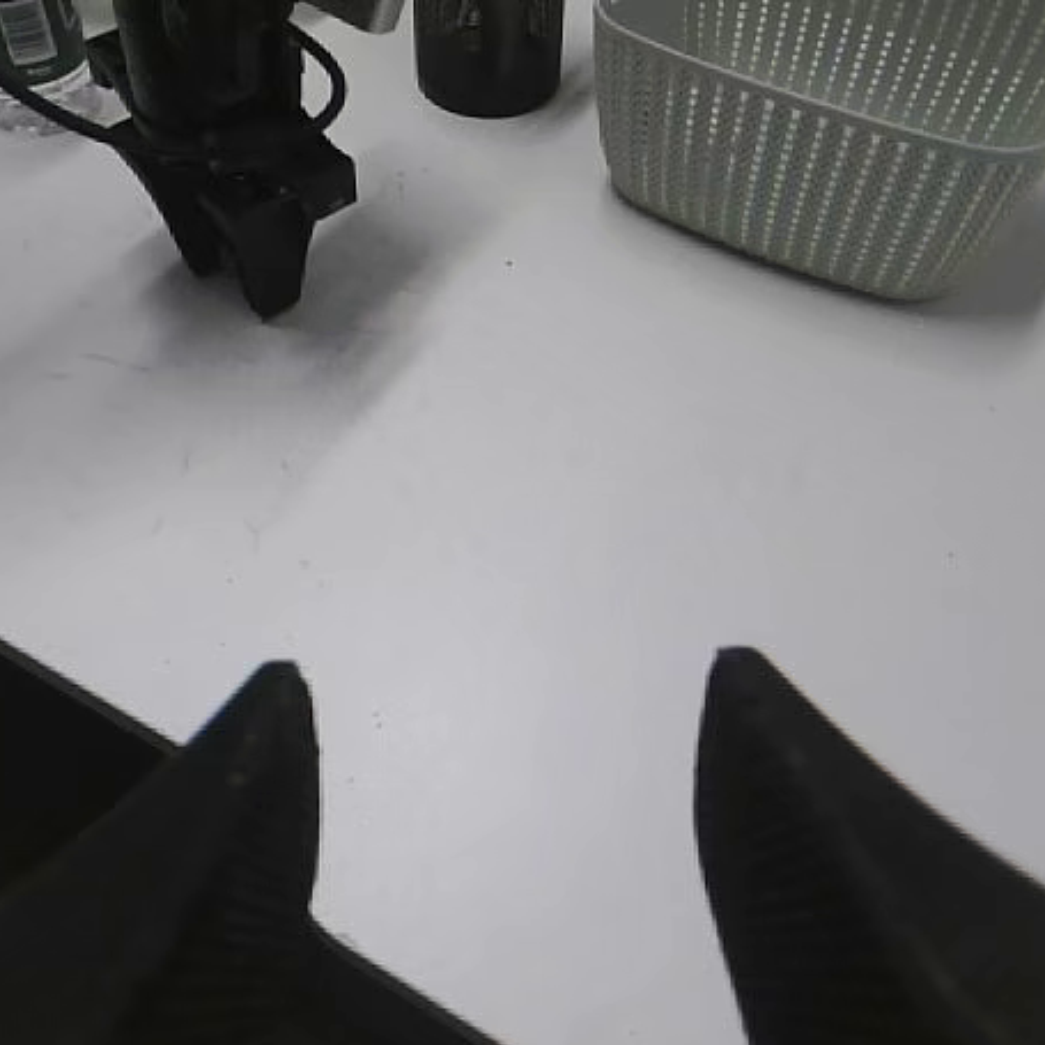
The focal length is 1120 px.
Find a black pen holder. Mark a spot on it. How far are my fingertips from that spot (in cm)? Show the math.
Where the fingertips would meet: at (512, 745), depth ≈ 12.1 cm
Black pen holder: at (485, 56), depth ≈ 56.2 cm
Ahead = object depth - fingertip depth = 56.2 - 12.1 = 44.1 cm
Right of the fingertips ≈ -1.8 cm
Down from the fingertips ≈ -25.0 cm
Total distance = √(ahead² + right² + down²) = √(44.1² + (-1.8)² + (-25.0)²) = 50.7 cm
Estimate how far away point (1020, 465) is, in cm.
43.9
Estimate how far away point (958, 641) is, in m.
0.388
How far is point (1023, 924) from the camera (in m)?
0.072
